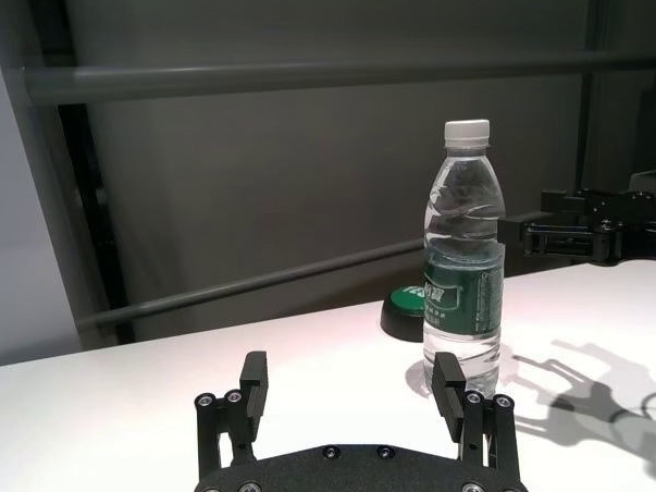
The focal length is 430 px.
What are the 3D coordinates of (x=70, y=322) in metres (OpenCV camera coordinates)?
(-0.304, 0.090, 0.498)

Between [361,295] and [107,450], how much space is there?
2.732 ft

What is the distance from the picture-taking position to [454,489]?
9.8 centimetres

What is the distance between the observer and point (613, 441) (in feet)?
0.98

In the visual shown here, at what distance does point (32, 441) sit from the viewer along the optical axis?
346 mm

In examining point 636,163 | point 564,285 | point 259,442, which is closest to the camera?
point 259,442

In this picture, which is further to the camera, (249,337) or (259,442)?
(249,337)

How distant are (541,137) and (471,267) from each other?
1.10 metres

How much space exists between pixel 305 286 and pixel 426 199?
391mm

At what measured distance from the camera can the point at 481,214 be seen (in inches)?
11.96

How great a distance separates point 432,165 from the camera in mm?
1099

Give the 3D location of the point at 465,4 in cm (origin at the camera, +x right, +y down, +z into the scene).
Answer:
(33.0, -58.1, 102.2)

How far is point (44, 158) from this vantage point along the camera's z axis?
535 mm

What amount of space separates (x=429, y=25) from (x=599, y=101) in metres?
0.67

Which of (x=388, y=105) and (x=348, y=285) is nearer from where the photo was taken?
(x=388, y=105)

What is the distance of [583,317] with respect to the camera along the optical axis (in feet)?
1.56

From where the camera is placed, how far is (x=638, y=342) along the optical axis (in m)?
0.42

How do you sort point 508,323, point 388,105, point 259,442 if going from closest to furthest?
point 259,442 < point 508,323 < point 388,105

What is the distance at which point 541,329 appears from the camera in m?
0.46

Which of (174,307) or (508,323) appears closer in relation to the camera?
(508,323)

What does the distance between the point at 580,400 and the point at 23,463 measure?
44.2 cm

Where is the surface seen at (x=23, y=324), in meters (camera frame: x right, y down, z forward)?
(-0.347, 0.090, 0.480)

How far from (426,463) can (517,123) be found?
1251 millimetres
